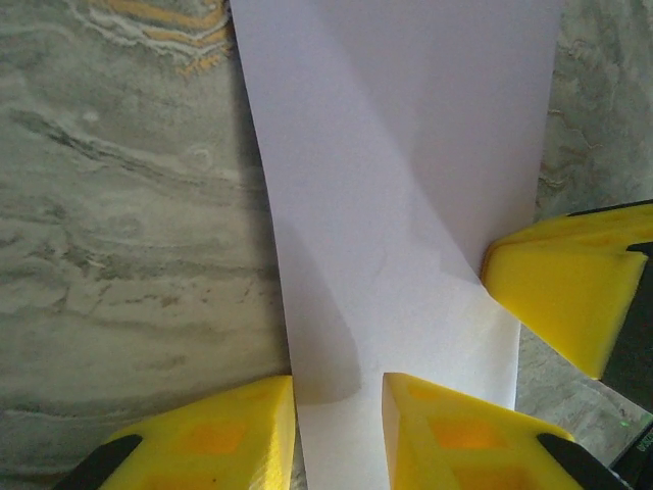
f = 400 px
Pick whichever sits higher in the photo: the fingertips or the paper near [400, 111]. The paper near [400, 111].
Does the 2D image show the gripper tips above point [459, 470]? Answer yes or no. Yes.
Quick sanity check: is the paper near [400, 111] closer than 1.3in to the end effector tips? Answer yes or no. No.
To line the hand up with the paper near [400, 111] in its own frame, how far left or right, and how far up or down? Right: 0.6in / up: 2.4in.
